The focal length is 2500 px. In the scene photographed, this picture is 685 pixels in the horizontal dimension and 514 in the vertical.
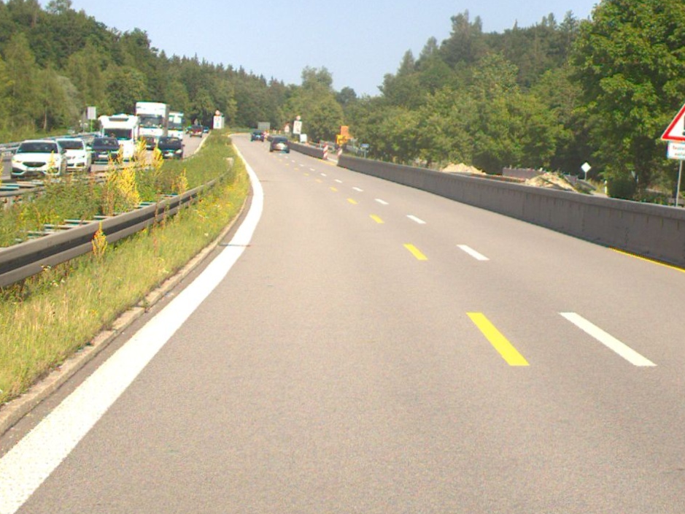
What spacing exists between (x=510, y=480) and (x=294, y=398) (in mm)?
3934

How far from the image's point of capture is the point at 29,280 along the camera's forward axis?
1927 centimetres

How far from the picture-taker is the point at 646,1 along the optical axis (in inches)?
3122

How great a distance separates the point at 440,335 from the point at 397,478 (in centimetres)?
903

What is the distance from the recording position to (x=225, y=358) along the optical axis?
728 inches

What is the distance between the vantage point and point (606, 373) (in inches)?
681

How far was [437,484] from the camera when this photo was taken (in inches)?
458

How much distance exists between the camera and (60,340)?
1708 cm

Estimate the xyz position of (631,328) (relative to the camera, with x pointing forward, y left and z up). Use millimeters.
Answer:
(21583, -2498, -614)

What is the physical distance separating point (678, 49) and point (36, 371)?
2521 inches

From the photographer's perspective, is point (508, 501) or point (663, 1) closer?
point (508, 501)

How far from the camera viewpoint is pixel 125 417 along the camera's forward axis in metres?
14.5

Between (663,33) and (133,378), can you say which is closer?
(133,378)

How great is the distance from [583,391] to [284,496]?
5290 millimetres

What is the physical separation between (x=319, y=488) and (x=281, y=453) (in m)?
1.33

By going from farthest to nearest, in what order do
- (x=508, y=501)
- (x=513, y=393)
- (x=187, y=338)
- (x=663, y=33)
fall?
(x=663, y=33) > (x=187, y=338) > (x=513, y=393) > (x=508, y=501)

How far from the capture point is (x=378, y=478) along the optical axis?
1185 cm

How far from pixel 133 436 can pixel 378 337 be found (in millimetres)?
7069

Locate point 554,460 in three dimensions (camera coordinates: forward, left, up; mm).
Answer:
(12468, -1056, -1006)

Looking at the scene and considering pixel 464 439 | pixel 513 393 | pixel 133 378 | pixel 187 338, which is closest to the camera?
pixel 464 439

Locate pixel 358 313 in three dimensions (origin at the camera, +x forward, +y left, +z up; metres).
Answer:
(23.57, -0.15, -0.53)

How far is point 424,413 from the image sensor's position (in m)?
14.7

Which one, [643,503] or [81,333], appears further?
[81,333]
